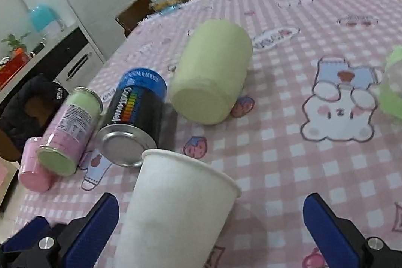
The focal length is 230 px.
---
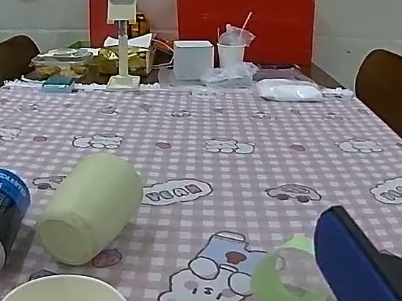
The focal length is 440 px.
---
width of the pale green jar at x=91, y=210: 7.3 cm.
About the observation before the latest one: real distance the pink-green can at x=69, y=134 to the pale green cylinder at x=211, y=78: 21.2 cm.
